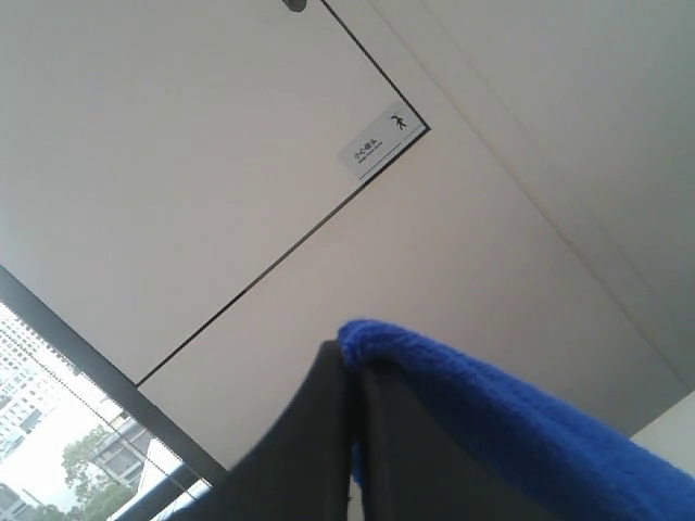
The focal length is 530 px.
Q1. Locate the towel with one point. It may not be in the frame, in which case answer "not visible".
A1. column 510, row 419

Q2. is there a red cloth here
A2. no

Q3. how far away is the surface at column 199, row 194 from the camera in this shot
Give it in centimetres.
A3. about 92.8 centimetres

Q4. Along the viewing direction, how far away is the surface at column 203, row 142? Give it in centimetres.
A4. about 90.9 centimetres

